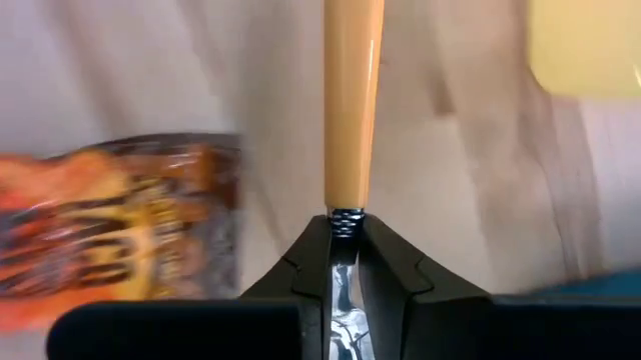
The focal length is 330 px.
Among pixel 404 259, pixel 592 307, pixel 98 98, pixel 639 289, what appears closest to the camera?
pixel 592 307

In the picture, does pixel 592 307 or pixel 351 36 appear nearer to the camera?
pixel 592 307

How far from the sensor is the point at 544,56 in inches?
5.19

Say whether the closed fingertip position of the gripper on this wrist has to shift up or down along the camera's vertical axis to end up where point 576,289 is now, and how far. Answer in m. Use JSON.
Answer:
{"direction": "down", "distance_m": 0.035}

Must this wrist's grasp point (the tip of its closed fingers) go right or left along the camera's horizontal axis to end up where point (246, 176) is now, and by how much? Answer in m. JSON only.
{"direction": "left", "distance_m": 0.039}

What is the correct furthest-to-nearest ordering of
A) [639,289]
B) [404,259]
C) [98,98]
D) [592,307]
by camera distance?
[639,289] → [98,98] → [404,259] → [592,307]

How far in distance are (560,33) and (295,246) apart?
0.140 m

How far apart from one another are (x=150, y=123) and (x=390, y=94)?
9.2 cm

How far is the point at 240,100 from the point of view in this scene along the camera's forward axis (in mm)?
123

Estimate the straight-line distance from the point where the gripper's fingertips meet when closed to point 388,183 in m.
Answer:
0.037

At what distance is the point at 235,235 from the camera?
0.428 ft

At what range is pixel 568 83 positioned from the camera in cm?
13.7

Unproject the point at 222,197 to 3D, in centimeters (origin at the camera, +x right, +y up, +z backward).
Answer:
(-3.7, -0.7, -12.5)

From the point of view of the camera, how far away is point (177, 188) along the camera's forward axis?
0.119m

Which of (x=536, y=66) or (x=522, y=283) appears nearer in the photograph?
(x=536, y=66)

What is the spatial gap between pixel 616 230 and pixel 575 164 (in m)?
0.043

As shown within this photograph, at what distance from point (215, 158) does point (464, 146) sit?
0.334 ft

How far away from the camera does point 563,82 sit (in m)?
0.137

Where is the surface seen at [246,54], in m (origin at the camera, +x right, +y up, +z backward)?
(-0.027, 0.046, -0.121)

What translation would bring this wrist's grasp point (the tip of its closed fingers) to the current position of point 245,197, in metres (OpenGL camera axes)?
(-0.039, 0.011, -0.020)

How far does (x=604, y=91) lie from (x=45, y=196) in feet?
0.734

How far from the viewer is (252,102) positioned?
12.4cm

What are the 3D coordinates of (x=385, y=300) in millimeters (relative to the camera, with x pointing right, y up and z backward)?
(17, -31, -82)

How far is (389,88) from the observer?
0.425 feet

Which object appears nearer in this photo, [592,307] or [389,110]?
[592,307]

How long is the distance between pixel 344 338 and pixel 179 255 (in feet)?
0.231

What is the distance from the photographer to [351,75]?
94 mm
